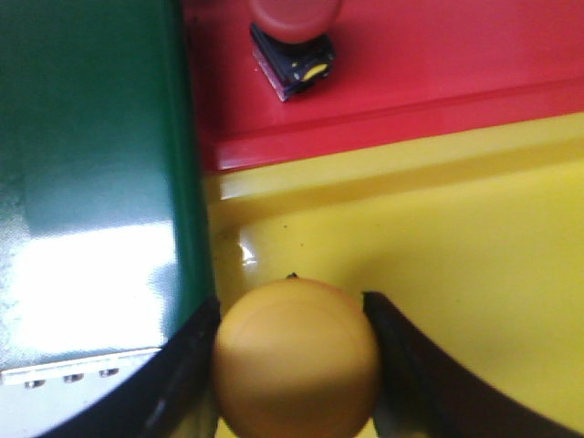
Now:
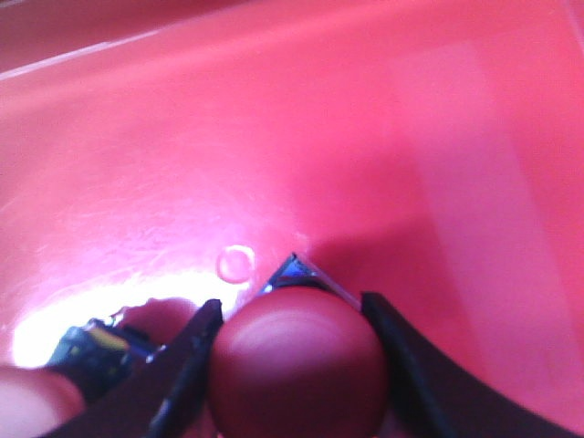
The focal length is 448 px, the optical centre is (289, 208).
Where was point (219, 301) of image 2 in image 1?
on the gripper
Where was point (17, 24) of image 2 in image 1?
out of view
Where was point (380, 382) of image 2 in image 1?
on the gripper
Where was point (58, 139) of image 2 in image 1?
out of view
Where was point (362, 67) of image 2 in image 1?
out of view
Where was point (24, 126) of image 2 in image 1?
out of view
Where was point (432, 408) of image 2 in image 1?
on the gripper
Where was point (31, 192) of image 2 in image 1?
out of view
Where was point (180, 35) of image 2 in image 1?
out of view
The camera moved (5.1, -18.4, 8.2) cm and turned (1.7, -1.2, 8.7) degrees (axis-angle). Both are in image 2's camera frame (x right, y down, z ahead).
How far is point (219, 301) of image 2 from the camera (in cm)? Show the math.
In image 1: it moves with the camera, so can't triangulate
Depth by eye ≈ 10.9 cm
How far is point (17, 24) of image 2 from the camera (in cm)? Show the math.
In image 1: out of view, so can't triangulate
Depth by eye ≈ 17.0 cm
